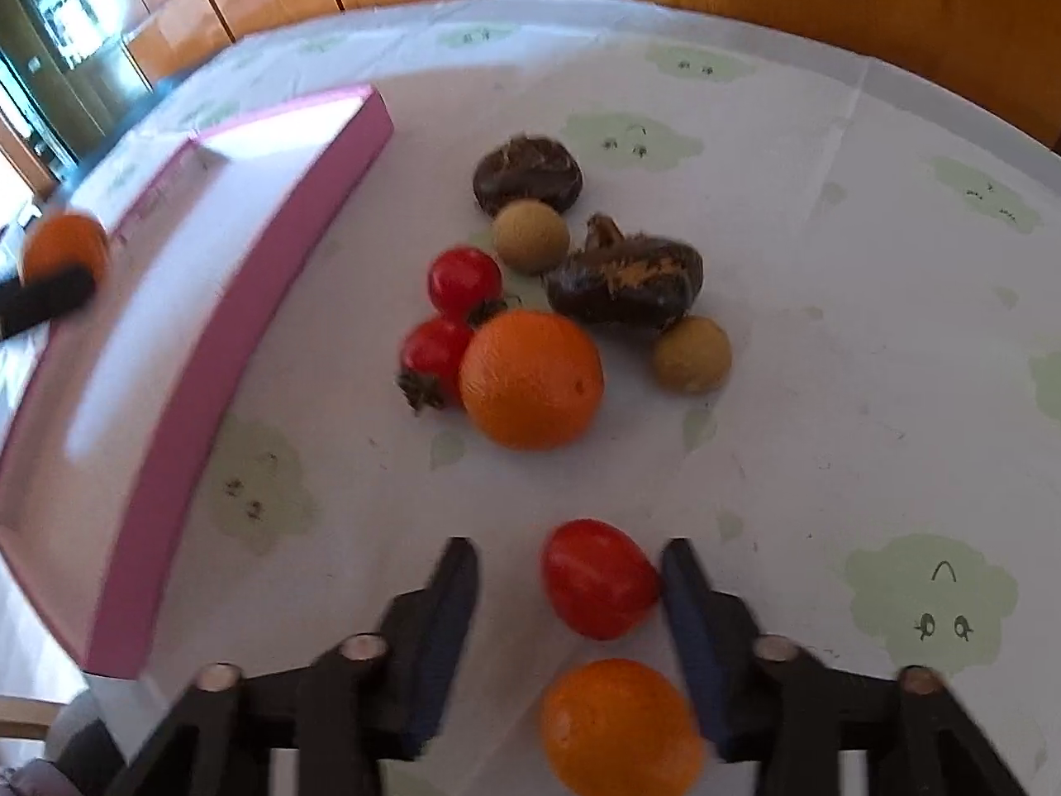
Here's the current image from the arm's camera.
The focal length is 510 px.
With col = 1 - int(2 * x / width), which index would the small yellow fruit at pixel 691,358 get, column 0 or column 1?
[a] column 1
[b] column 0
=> b
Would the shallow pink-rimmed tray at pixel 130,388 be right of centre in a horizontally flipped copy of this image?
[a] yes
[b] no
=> a
